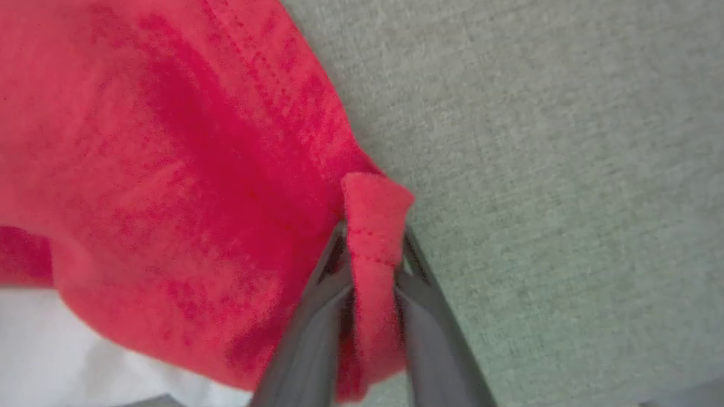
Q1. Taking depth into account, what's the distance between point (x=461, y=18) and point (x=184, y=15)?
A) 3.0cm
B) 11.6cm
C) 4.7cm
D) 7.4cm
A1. D

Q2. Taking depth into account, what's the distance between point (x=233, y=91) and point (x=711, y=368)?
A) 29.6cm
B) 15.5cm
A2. B

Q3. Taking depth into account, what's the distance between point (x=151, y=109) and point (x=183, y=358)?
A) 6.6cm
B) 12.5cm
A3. A

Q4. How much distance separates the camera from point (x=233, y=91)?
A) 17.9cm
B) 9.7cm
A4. B

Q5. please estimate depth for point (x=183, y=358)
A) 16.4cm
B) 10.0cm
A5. B

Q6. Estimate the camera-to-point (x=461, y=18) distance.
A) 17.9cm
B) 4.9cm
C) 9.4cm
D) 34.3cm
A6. C

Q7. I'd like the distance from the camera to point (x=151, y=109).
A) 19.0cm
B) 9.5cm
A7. B

